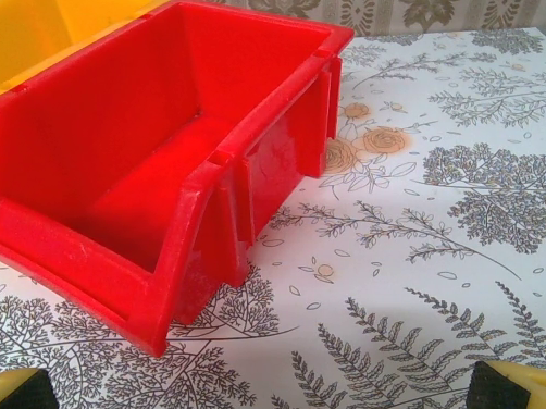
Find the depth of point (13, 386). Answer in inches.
I'd estimate 3.0 in.
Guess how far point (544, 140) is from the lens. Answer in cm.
28.2 cm, roughly.
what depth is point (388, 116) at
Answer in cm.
Estimated at 30.7 cm.
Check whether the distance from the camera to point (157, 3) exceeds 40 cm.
No.
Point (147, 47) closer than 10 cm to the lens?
No.
